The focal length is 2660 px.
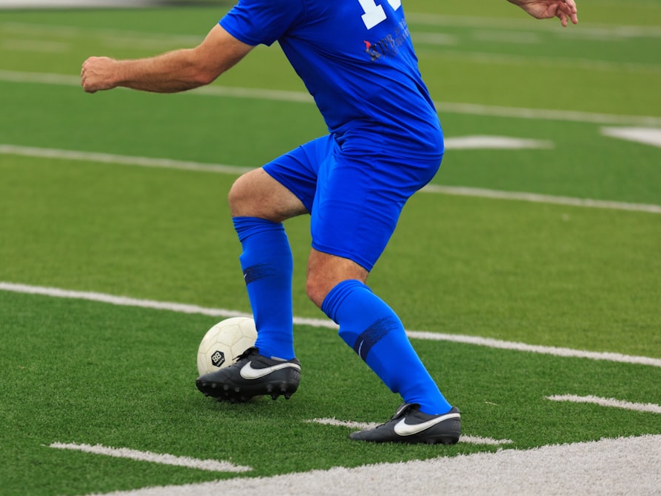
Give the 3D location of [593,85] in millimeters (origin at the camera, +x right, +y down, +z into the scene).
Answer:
(3435, -2125, 34666)

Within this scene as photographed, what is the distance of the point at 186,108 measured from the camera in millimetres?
28652

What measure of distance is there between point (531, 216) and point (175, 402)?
894cm

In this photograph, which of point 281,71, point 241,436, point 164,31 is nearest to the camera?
point 241,436

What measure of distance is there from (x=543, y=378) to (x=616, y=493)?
10.2ft

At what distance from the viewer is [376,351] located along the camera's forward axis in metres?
9.10

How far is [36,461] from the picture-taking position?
8489mm

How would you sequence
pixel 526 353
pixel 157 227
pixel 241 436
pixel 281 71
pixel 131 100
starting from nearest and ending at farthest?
pixel 241 436 → pixel 526 353 → pixel 157 227 → pixel 131 100 → pixel 281 71

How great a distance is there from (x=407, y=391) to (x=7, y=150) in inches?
554

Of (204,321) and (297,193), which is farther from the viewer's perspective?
(204,321)

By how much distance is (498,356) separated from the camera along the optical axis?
471 inches

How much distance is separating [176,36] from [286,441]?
3599 centimetres

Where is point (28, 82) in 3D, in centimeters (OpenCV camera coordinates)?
(-366, -201, 3215)

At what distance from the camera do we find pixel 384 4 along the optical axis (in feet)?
30.7

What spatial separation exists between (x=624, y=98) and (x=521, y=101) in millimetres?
1473

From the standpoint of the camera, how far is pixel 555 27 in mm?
54295

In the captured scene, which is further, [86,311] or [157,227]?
[157,227]

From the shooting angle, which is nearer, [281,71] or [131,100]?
[131,100]

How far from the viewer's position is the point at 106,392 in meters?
10.3

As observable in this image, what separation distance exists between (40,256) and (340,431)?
21.6 feet

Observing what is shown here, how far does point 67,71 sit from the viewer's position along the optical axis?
113ft

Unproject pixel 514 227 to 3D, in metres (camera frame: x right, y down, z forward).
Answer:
(1.25, -0.14, 18.08)

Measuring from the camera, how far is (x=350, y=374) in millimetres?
11235
